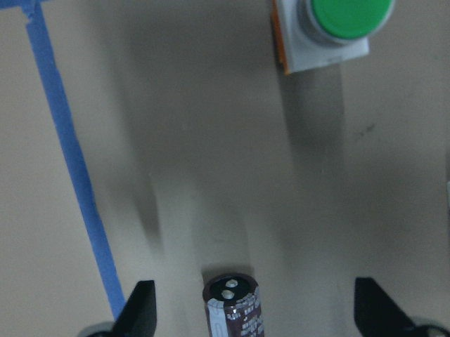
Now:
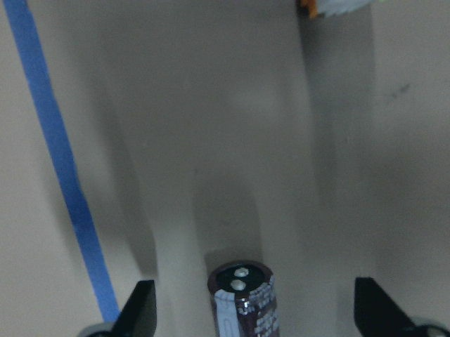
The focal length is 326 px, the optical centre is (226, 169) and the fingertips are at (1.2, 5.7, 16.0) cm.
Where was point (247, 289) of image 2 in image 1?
[234, 298]
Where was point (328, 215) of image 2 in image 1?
[309, 234]
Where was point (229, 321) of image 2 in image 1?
[220, 325]
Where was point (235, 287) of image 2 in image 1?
[225, 296]
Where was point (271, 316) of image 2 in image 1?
[255, 321]
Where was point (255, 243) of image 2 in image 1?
[244, 258]
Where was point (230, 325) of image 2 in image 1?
[220, 328]
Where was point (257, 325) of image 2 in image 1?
[243, 329]
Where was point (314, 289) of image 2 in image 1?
[296, 297]
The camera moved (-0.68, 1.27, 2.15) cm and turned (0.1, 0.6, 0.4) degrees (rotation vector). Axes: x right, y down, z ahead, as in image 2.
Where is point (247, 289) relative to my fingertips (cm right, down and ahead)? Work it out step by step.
Match in image 1: (234, 298)
Lens distortion: small
With the camera's turn undone = (234, 298) rotated by (-0.1, -0.6, -0.4) degrees = (231, 299)
Parallax in x = 231 - 247 = -16 px
Pixels from centre = 231 - 226 = 5 px
Depth = (focal length × move right - pixels from centre × move ahead) / parallax = (326 × (-0.68) - 5 × 2.15) / (-16) = (-221.68 - 10.75) / (-16) = -232.43 / (-16) = 14.5 cm
Right of the camera = (x - centre x) × depth / focal length = (247 - 226) × 14.5 / 326 = 0.9 cm
Down from the camera = (y - centre y) × depth / focal length = (289 - 169) × 14.5 / 326 = 5.3 cm
From the fingertips = (right, down, depth) - fingertips = (0.9, 5.3, 14.5) - (1.2, 5.7, 16.0) = (-0.3, -0.4, -1.5) cm
Between the fingers? yes
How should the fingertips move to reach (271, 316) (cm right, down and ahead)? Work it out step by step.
Match in image 1: (255, 321)
Lens distortion: small
With the camera's turn undone = (255, 321) rotated by (-0.1, -0.6, -0.4) degrees = (253, 321)
Parallax in x = 253 - 271 = -18 px
Pixels from centre = 253 - 226 = 27 px
Depth = (focal length × move right - pixels from centre × move ahead) / parallax = (326 × (-0.68) - 27 × 2.15) / (-18) = (-221.68 - 58.05) / (-18) = -279.73 / (-18) = 15.5 cm
Right of the camera = (x - centre x) × depth / focal length = (271 - 226) × 15.5 / 326 = 2.1 cm
Down from the camera = (y - centre y) × depth / focal length = (316 - 169) × 15.5 / 326 = 7.0 cm
From the fingertips = (right, down, depth) - fingertips = (2.1, 7.0, 15.5) - (1.2, 5.7, 16.0) = (0.9, 1.3, -0.5) cm
Between the fingers? maybe
